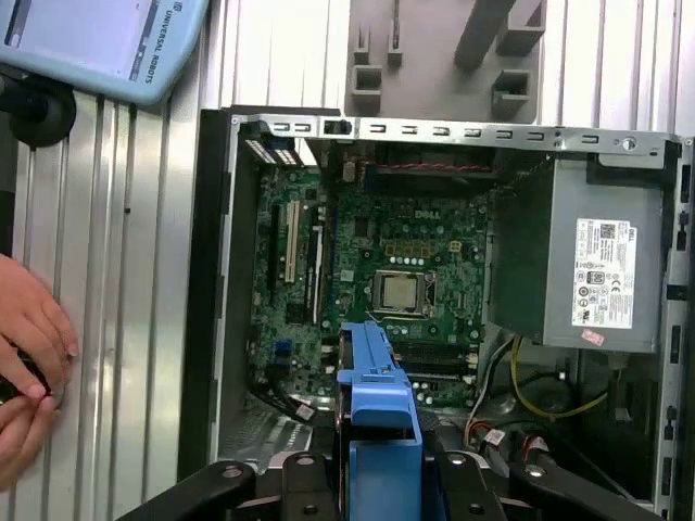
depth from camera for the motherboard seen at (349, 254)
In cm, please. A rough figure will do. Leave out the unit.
47

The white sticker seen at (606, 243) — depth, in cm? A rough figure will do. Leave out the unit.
31

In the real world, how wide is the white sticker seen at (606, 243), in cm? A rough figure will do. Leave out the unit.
4

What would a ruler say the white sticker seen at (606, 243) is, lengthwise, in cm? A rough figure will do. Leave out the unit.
8

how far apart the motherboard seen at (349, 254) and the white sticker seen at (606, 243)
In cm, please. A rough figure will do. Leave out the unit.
24

